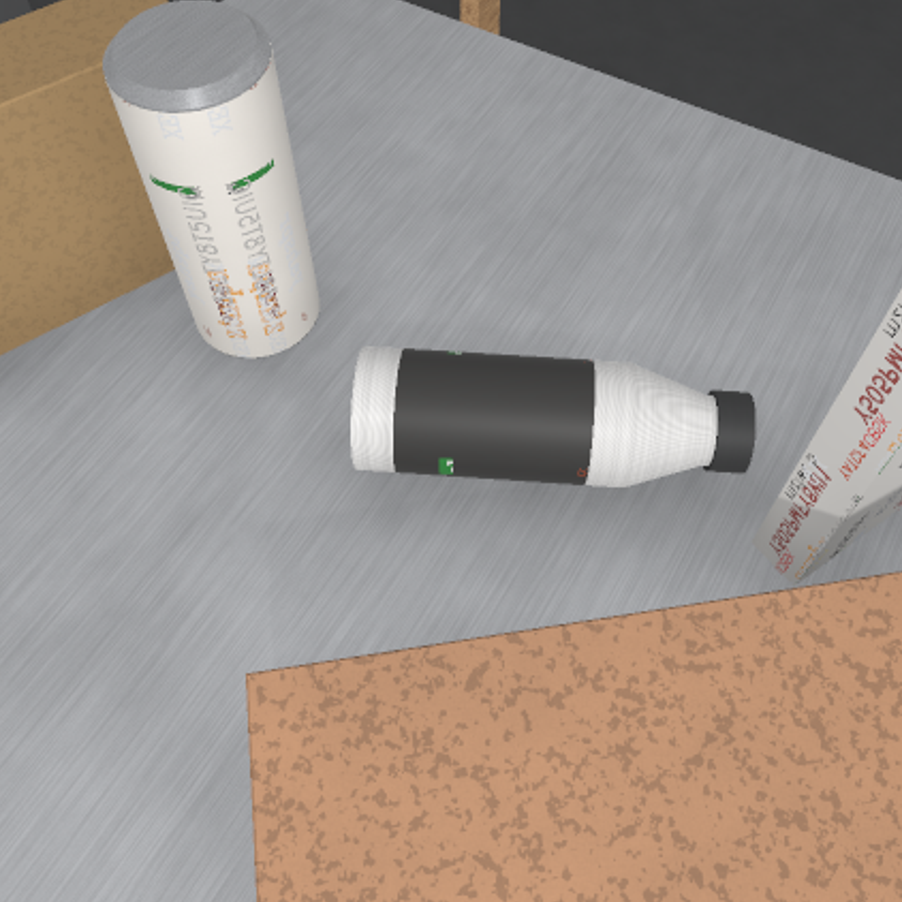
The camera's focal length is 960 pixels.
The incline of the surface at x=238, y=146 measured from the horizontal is 90 degrees.
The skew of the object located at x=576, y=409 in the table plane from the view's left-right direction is 5 degrees.
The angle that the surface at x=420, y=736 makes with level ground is 0 degrees.
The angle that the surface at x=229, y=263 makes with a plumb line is 0 degrees.
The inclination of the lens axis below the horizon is 59 degrees.
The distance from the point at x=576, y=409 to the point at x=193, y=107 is 15.7 centimeters.
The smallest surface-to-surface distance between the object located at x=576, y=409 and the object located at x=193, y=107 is 3.9 centimeters.
